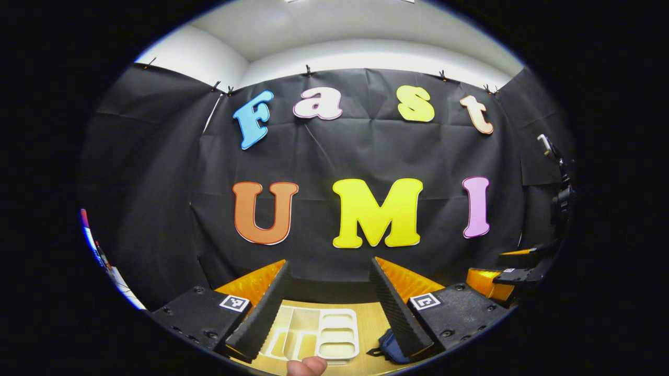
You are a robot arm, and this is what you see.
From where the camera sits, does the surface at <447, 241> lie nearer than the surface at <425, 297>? No
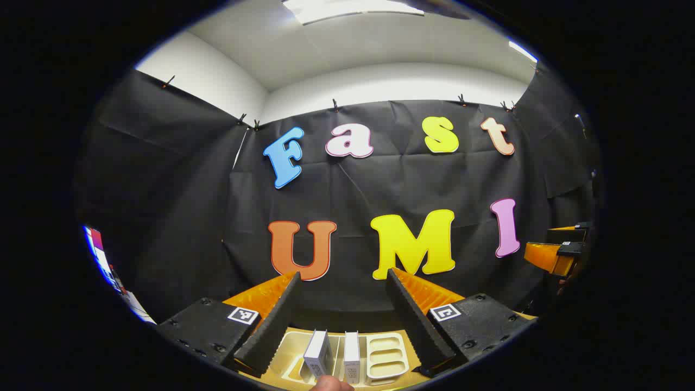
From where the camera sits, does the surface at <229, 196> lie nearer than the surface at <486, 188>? No
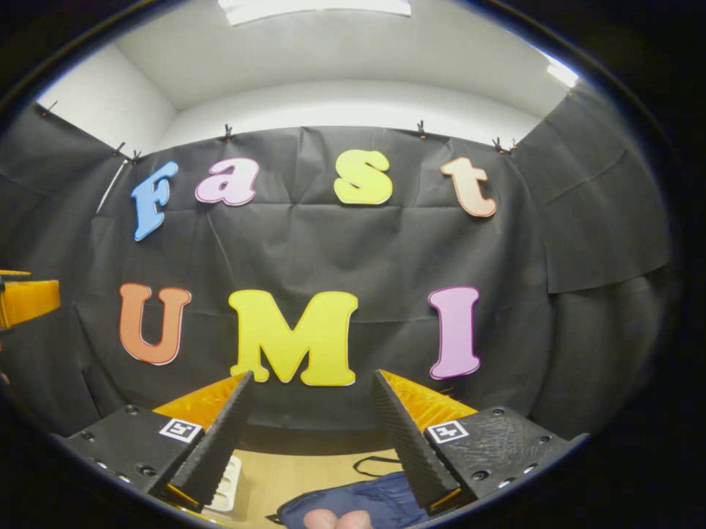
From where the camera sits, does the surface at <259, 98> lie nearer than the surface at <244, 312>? No
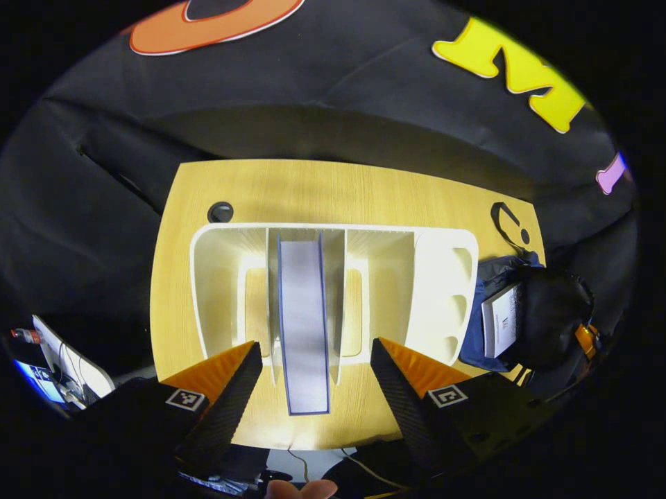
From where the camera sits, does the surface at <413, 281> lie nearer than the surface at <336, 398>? Yes
